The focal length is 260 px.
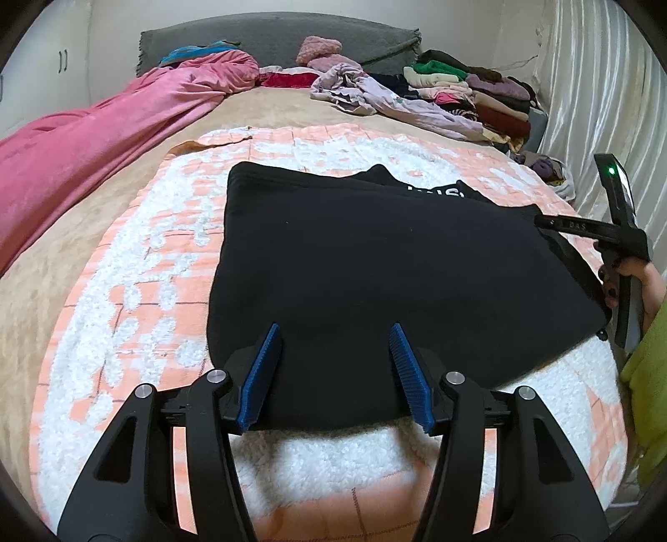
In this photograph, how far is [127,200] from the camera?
0.813 ft

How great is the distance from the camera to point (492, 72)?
1.207m

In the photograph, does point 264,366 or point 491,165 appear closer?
point 264,366

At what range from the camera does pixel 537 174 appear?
1129 millimetres

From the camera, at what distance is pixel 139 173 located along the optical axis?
1.045 feet

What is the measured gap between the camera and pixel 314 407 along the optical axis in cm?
10.5

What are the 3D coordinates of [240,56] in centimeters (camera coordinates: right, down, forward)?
(-52.1, -117.6, 101.4)

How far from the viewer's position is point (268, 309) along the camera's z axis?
0.444 feet

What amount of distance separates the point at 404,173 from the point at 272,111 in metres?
0.503

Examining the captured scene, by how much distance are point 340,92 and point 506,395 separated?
908 millimetres

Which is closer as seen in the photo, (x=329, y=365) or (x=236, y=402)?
(x=236, y=402)

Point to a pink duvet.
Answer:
[104, 138]

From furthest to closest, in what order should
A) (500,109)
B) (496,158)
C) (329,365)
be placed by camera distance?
(500,109), (496,158), (329,365)

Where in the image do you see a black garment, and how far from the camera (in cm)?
(375, 267), 16.6 cm

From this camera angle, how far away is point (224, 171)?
12.05 inches

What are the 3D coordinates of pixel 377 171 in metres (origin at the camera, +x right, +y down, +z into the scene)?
(0.052, -0.111, 0.285)

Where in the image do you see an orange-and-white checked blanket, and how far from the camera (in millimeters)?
[138,267], 172 millimeters

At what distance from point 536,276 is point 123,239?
15.82 inches

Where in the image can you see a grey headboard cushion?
(271,37)

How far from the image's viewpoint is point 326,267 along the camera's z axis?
161mm

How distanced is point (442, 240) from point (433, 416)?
16.2 centimetres
